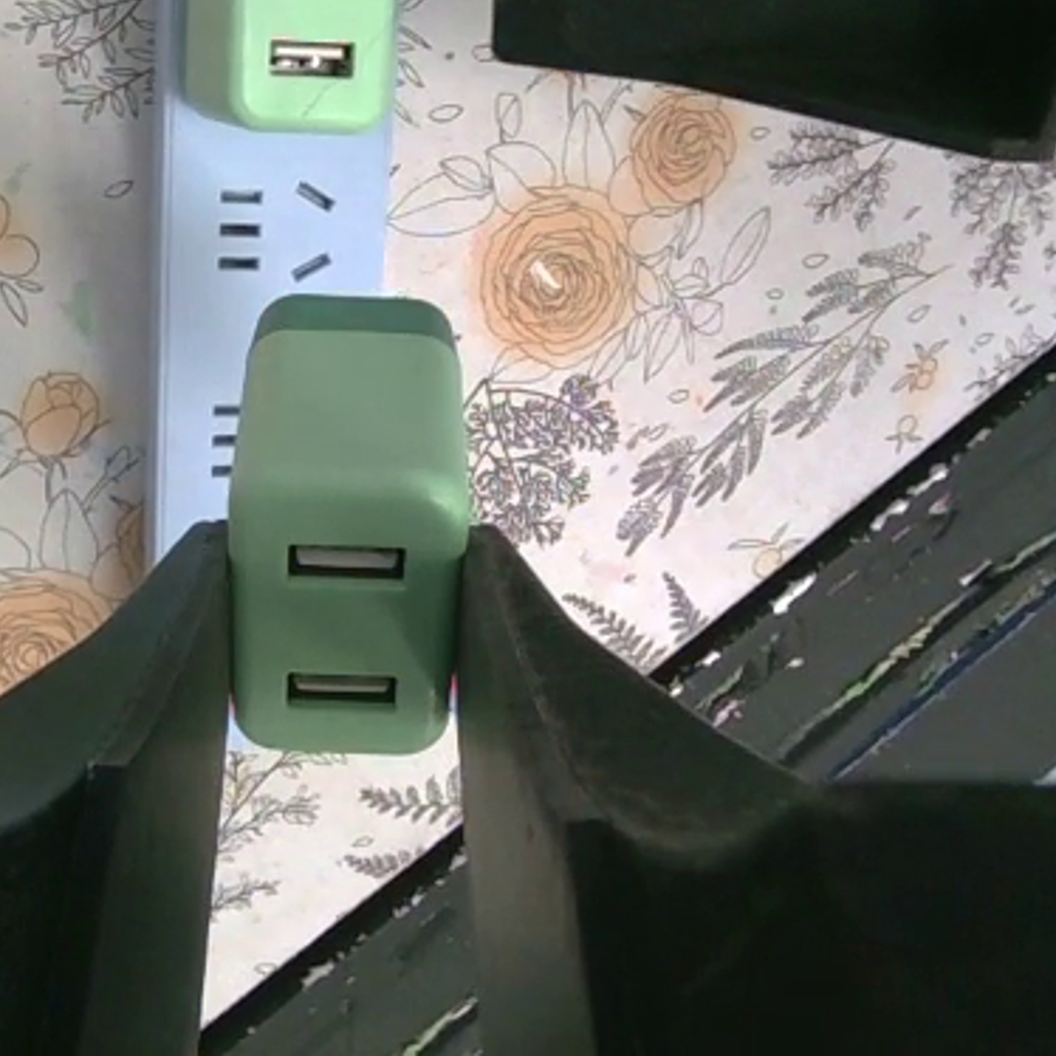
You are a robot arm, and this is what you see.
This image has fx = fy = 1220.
<question>Given a maximum jaw aperture of 1.1 cm, is the green plug narrow enough to be grasped between the jaws? Yes or no?</question>
<answer>no</answer>
<question>Which way does the light blue power strip have to go in the picture to reach the green plug? Up or down?</question>
<answer>down</answer>
<question>Against the light blue power strip, is the green plug nearer to or farther from the camera? Reply closer or farther.</question>
<answer>closer</answer>
